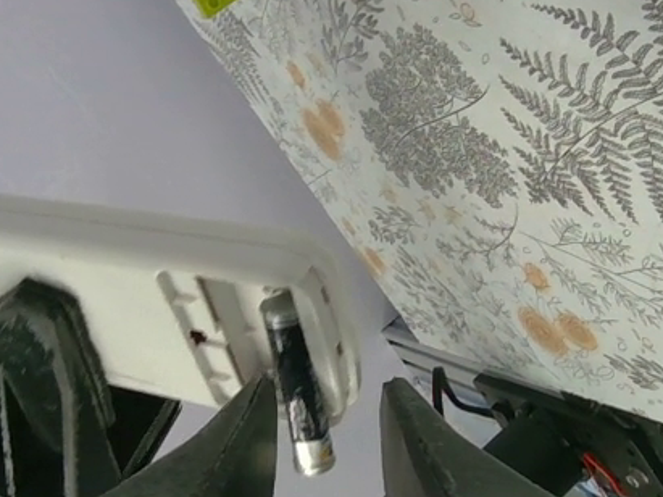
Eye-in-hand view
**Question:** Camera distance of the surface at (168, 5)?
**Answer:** Roughly 714 millimetres.

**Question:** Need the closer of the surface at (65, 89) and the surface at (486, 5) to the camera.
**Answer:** The surface at (486, 5).

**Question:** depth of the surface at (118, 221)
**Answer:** Roughly 149 millimetres.

